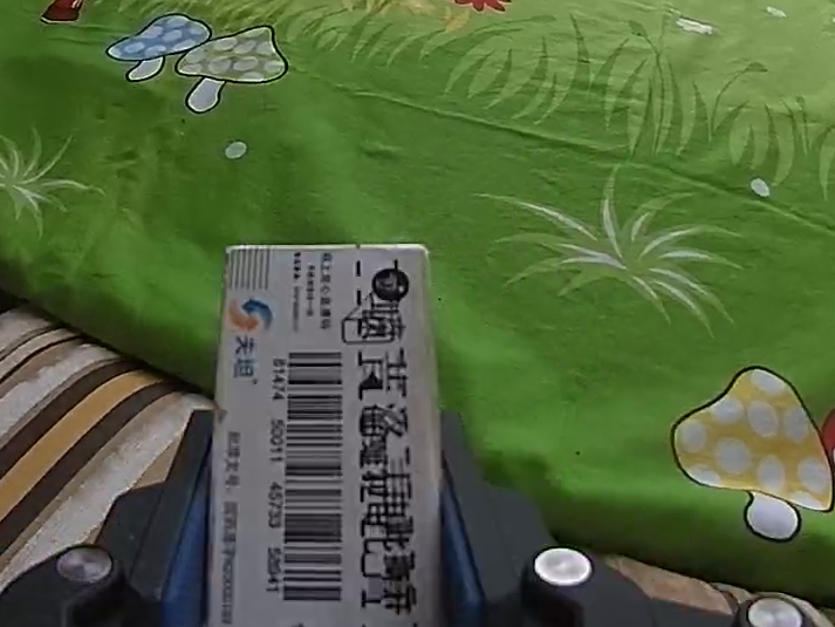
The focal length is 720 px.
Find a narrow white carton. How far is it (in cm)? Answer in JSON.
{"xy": [324, 475], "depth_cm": 9.6}
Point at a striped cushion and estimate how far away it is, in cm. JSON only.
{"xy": [35, 451], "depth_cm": 18.6}
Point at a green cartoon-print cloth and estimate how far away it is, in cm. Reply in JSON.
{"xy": [551, 123], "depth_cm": 30.6}
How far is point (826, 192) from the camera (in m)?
0.271
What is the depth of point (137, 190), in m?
0.296
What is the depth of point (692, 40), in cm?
34.4
